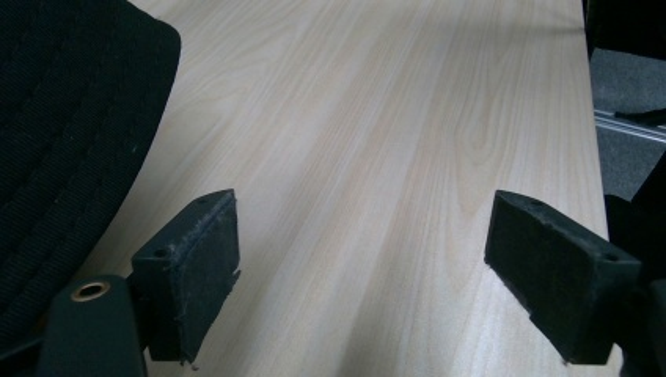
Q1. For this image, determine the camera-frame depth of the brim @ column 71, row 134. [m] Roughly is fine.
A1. 0.09 metres.

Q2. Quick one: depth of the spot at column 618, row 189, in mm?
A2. 1095 millimetres.

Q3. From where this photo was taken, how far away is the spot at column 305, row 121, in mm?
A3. 222 millimetres.

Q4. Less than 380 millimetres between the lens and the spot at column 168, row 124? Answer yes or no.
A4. Yes.

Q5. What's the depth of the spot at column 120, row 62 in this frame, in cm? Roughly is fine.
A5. 10 centimetres.

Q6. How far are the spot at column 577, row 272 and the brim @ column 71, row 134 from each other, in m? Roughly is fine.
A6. 0.12 metres.

